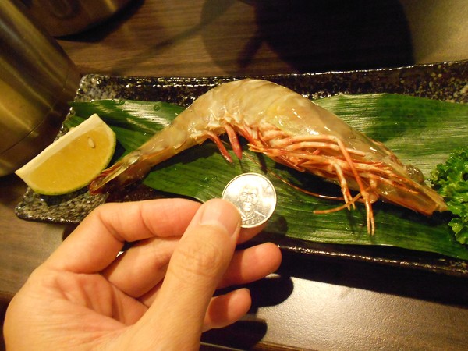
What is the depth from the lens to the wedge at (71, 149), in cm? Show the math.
Edges: (34, 191), (113, 131)
Actual size across the view ~ 6.4 cm
Size in the image = sqrt((113 - 34)**2 + (191 - 131)**2) = 99 px
Focal length ~ 350 px
Distance = focal length * actual size / size in the image = 350 * 6.4 / 99 = 22.6 cm
